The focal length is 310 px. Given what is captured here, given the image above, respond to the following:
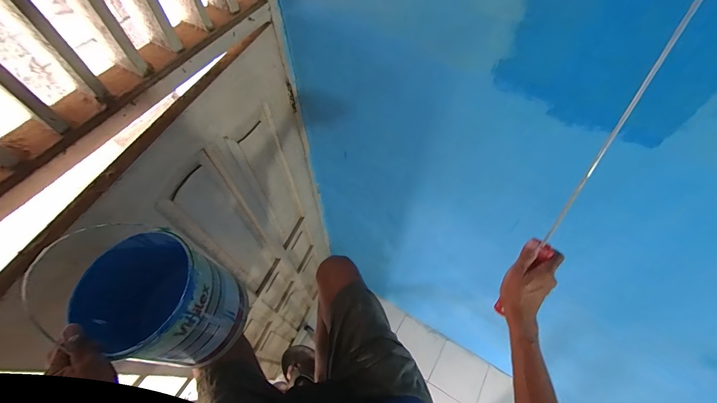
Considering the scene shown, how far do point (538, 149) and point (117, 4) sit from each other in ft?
3.518

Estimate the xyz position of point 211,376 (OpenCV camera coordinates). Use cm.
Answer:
(-25.9, 30.8, 55.2)

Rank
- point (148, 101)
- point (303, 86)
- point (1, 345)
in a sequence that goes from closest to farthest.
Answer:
1. point (1, 345)
2. point (148, 101)
3. point (303, 86)

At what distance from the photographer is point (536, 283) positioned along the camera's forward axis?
46.3 cm

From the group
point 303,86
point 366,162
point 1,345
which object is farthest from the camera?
point 366,162

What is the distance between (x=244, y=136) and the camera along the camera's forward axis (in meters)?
0.866

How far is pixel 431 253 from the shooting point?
150.2cm

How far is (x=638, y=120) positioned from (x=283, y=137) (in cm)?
89.6

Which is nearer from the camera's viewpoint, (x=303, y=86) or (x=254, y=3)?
(x=254, y=3)

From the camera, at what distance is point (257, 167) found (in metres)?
0.985

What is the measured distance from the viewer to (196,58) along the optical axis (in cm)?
65.8

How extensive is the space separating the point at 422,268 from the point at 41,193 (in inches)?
56.26

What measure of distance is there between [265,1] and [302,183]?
0.713 m

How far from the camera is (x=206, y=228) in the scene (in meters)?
0.862

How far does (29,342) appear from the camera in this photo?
49.4 cm

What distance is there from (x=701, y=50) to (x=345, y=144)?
0.910 meters

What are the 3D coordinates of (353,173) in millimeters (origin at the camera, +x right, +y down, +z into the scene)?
(-20, -115, 1297)

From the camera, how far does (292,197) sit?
1.265 meters

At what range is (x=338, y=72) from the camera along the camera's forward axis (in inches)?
36.16

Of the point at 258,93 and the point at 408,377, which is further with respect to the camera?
the point at 258,93

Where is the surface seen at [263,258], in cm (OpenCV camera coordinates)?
(-37.8, 23.0, 125.3)

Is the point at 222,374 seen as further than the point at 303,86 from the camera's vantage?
No

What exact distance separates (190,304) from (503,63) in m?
0.667
